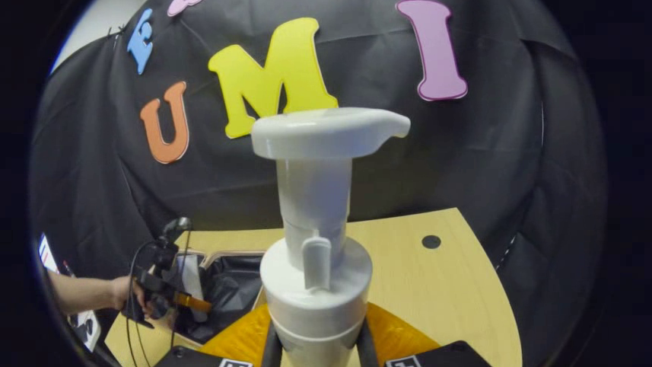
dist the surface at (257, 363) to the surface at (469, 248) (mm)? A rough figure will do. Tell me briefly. Just about 654 millimetres.
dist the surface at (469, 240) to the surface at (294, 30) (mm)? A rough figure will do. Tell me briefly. Just about 802 millimetres.
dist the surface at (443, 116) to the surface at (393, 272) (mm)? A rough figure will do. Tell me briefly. Just about 491 millimetres.
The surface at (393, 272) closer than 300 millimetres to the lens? no
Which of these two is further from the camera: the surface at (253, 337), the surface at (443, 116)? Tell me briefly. The surface at (443, 116).
